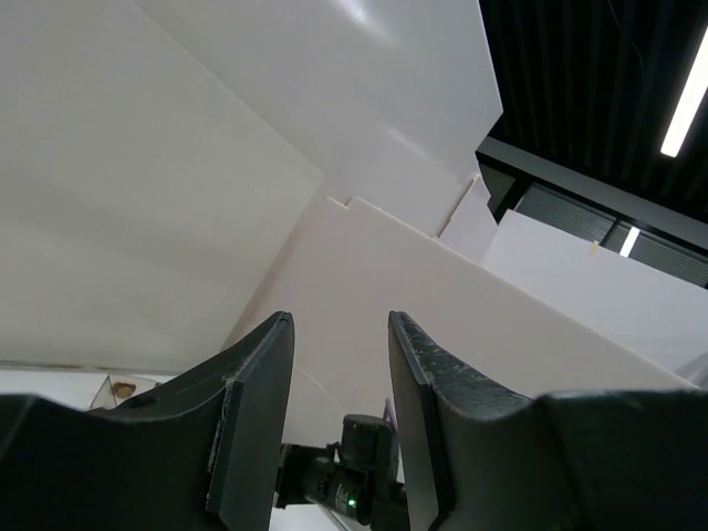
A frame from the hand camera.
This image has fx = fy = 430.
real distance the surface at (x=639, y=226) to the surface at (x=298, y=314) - 3714 mm
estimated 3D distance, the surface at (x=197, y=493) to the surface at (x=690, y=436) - 62 mm
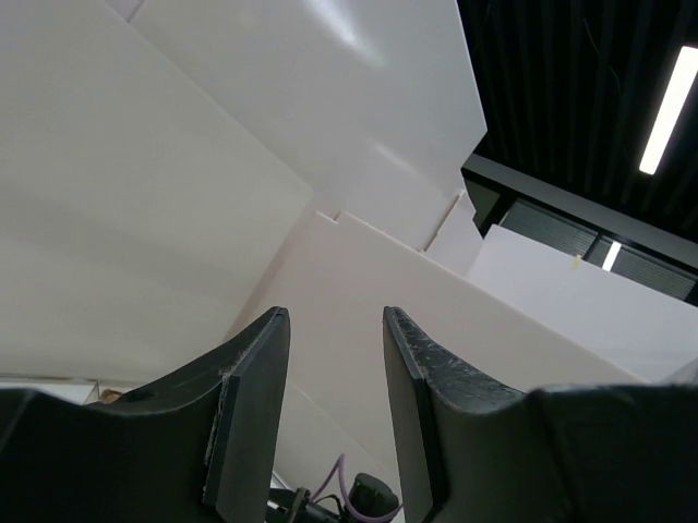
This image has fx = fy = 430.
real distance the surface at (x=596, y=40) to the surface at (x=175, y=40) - 2556 mm
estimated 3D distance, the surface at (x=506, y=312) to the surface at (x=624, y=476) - 845 mm
